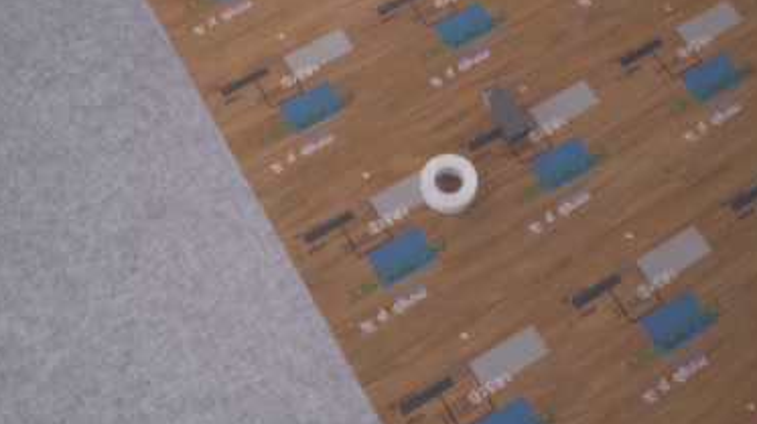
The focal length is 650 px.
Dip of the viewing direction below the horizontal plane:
70°
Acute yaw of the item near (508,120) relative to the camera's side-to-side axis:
63°
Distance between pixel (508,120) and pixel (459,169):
0.080 metres
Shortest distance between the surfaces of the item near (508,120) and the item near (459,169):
0.055 metres
